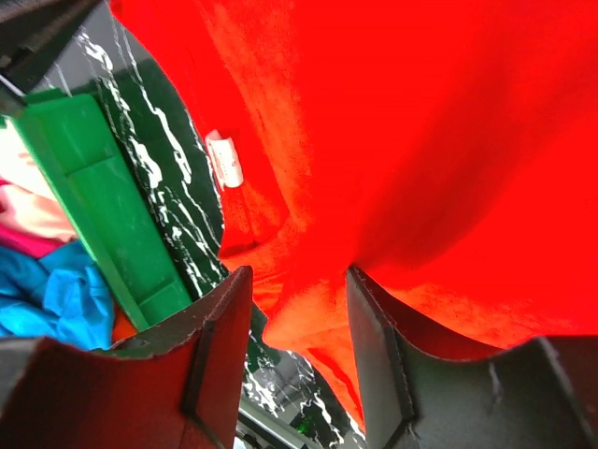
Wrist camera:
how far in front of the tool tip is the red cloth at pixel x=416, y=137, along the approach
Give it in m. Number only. 0.022
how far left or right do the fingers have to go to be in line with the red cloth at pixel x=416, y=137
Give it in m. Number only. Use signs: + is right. +0.040
